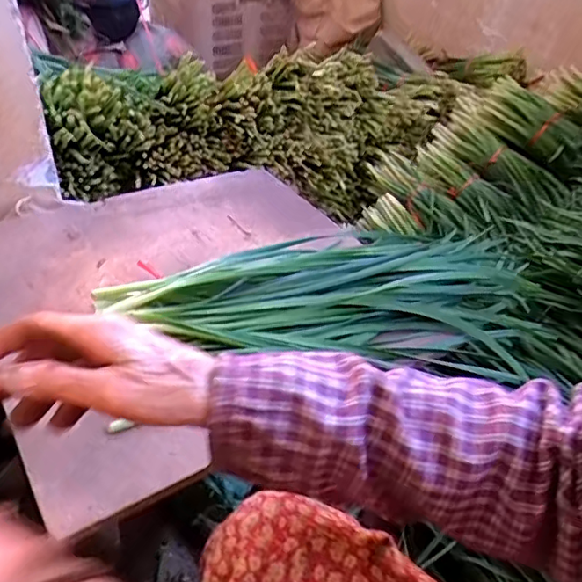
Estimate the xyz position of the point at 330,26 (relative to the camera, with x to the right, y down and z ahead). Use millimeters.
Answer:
(176, -1186, 2567)

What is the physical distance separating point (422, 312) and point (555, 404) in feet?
0.893

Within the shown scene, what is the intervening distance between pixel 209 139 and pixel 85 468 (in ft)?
2.605

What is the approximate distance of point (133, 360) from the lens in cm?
30.7

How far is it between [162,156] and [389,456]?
852 mm

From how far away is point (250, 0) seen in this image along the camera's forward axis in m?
2.420

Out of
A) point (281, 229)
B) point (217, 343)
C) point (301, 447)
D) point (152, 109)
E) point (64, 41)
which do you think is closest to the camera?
point (301, 447)

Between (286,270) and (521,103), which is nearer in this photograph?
(286,270)

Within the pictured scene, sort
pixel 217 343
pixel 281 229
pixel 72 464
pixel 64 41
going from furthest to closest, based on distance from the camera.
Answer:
pixel 64 41 > pixel 281 229 > pixel 217 343 > pixel 72 464

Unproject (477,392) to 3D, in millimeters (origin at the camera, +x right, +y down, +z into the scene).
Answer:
(114, 62, 350)

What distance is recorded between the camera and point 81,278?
62.6 cm

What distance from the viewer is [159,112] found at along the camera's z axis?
1.013 metres

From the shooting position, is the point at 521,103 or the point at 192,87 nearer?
the point at 192,87

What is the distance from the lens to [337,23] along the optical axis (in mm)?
2608

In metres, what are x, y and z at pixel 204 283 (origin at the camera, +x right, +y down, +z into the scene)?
(-0.083, -0.007, 0.549)

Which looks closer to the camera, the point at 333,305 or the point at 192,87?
the point at 333,305

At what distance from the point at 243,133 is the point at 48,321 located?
33.82 inches

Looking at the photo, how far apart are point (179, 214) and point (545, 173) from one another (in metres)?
0.992

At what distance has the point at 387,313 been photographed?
0.585 m

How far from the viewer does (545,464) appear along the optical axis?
32.0 cm

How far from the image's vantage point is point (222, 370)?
12.41 inches

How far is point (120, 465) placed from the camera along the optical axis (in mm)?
444

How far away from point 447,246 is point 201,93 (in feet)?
2.002
